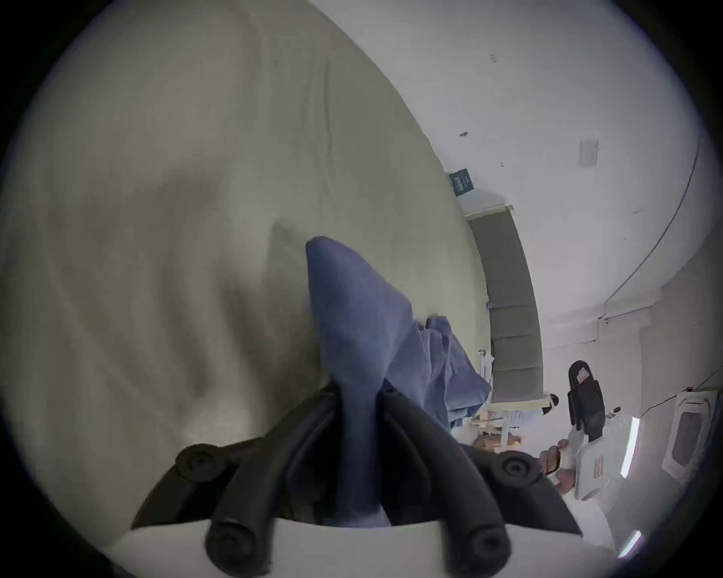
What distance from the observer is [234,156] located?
110 mm

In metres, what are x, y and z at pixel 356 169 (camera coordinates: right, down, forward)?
(-0.006, -0.147, 0.234)

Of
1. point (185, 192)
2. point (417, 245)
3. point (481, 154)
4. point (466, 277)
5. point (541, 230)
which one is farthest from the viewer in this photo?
point (541, 230)

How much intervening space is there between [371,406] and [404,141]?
558mm

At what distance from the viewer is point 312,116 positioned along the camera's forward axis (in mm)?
176

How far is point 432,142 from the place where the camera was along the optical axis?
2.856 ft

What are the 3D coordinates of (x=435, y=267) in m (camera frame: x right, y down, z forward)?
(0.145, -0.044, 0.406)

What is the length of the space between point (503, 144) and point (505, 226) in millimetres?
502

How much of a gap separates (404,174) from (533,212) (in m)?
1.43

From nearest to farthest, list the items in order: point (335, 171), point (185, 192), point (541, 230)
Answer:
point (185, 192), point (335, 171), point (541, 230)

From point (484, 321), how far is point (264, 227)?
97.1 cm

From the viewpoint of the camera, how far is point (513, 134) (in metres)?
0.70

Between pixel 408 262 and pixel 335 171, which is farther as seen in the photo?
pixel 408 262

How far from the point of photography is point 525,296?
2.954 ft

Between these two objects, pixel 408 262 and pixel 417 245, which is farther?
pixel 417 245

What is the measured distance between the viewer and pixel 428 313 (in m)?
0.34

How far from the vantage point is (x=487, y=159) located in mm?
893

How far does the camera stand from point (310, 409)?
7.5 centimetres

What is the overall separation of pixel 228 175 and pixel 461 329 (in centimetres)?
57.8

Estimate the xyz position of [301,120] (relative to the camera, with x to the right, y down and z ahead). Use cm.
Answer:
(-6.0, -16.8, 16.3)

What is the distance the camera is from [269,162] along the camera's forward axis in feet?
0.44

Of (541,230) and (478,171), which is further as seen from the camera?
(541,230)

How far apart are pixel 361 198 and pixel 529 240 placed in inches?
75.09
